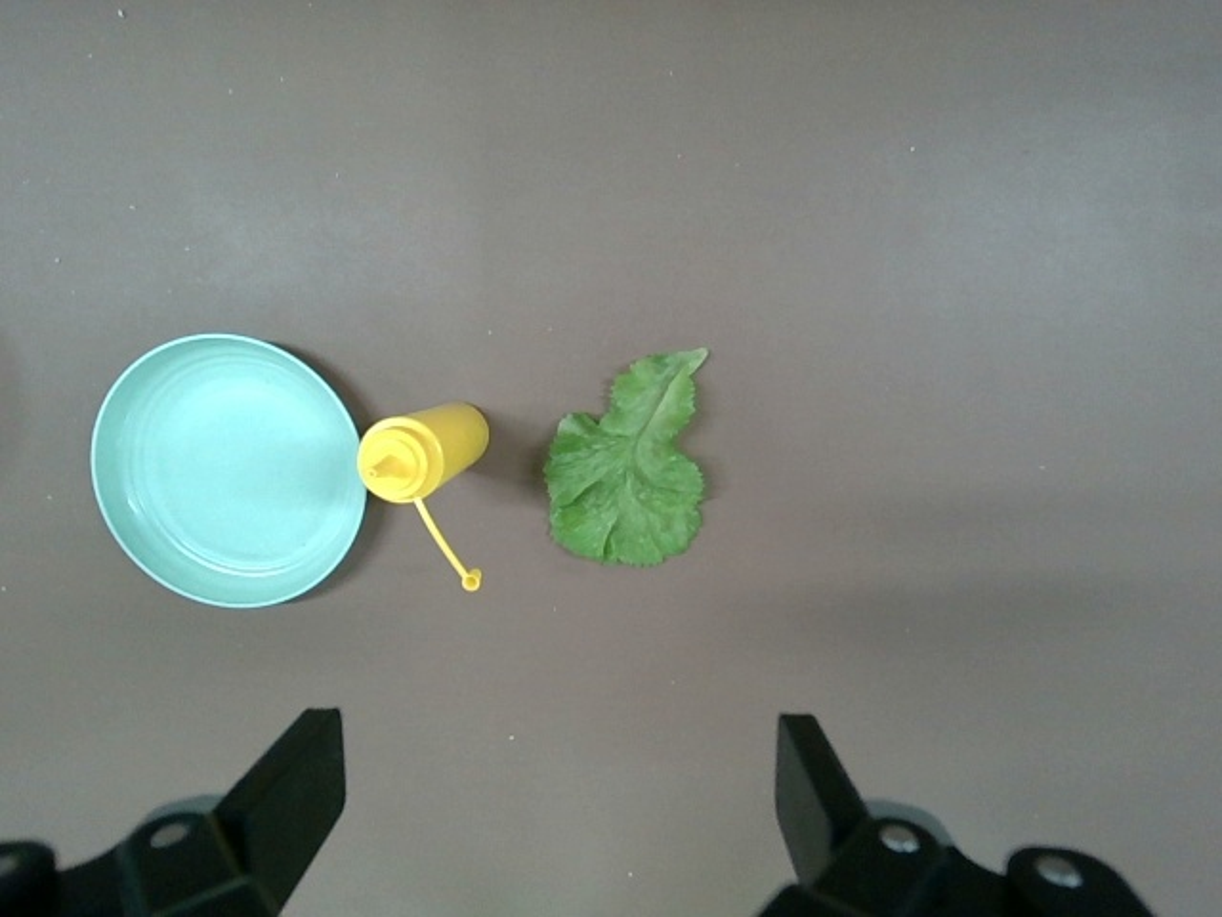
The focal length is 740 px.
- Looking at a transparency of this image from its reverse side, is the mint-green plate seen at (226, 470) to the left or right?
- Right
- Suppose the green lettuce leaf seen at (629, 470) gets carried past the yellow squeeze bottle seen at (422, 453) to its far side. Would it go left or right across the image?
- Left
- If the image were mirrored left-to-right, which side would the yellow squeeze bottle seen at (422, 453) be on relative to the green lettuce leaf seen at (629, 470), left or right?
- Right
